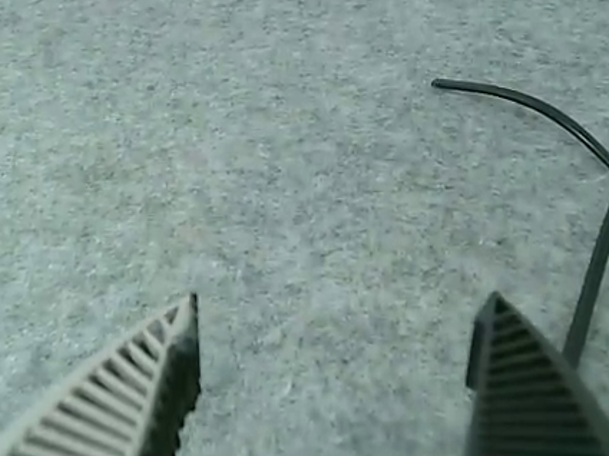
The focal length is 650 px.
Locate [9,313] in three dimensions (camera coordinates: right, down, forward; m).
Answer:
(-0.115, 0.033, 0.248)

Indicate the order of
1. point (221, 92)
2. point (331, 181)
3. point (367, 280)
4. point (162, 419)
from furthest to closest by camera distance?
1. point (221, 92)
2. point (331, 181)
3. point (367, 280)
4. point (162, 419)

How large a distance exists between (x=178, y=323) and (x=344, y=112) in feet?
0.689

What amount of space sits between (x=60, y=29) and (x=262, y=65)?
0.125 metres

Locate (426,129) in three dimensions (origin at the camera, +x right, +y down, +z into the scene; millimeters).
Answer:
(55, -45, 295)

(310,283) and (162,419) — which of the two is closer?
(162,419)

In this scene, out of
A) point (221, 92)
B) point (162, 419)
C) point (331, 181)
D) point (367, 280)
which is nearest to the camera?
point (162, 419)

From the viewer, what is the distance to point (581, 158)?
280 mm

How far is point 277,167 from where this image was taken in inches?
11.26

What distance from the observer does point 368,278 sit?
0.249 metres

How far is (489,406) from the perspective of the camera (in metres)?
0.093

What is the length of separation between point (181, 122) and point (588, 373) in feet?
0.659

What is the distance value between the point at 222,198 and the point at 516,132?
0.133m

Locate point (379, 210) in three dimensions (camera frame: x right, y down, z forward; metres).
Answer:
(0.031, -0.007, 0.269)

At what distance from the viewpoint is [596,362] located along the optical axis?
0.739ft

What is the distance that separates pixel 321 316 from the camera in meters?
0.240

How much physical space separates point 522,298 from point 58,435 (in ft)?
0.623

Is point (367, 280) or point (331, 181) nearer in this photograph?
point (367, 280)

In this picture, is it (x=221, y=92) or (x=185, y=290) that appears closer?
(x=185, y=290)

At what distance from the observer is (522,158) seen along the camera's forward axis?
0.282m

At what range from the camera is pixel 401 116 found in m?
0.301

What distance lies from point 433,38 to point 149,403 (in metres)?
0.286

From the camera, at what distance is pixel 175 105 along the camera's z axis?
315mm
